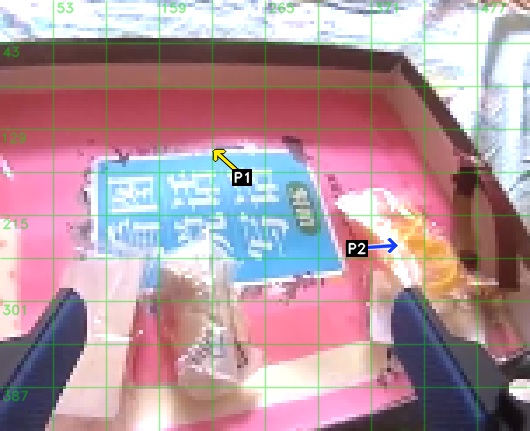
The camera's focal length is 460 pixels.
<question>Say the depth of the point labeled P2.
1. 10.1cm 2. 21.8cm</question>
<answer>2. 21.8cm</answer>
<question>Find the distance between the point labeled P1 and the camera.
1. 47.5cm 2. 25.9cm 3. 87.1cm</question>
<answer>2. 25.9cm</answer>
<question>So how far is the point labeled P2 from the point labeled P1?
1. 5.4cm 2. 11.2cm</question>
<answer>2. 11.2cm</answer>
